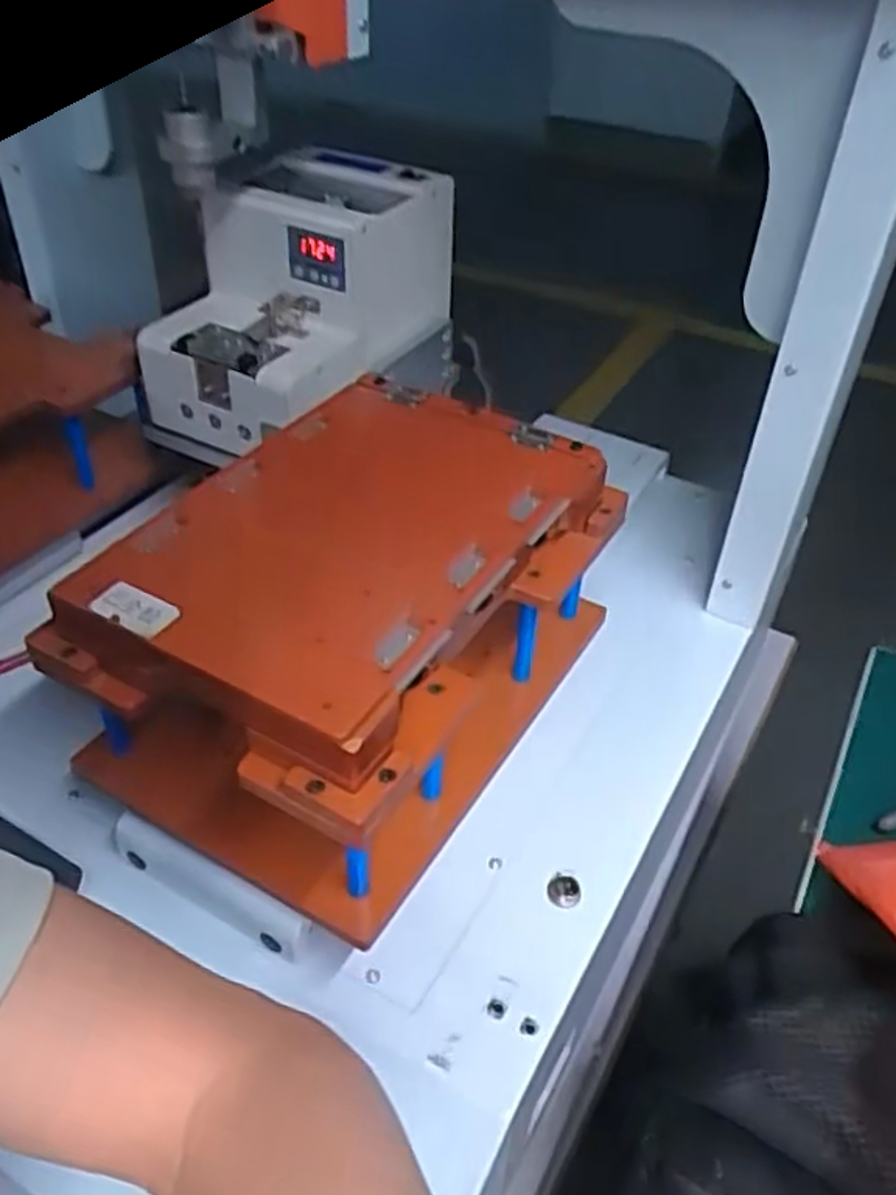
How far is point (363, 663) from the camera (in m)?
0.42
